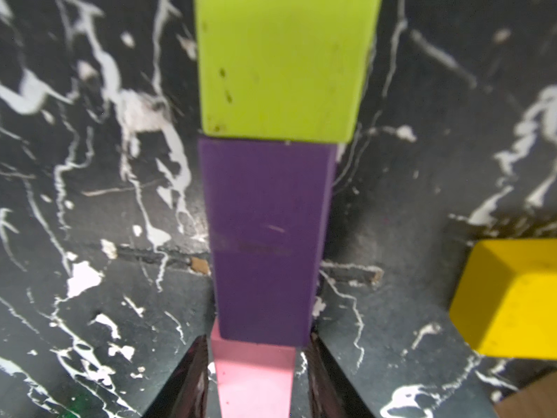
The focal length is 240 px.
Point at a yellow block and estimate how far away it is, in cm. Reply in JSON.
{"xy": [529, 301], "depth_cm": 5.9}
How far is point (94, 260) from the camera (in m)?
0.09
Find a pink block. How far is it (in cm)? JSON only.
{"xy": [253, 368], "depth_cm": 8.1}
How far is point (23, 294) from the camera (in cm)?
10.2
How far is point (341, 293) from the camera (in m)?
0.08
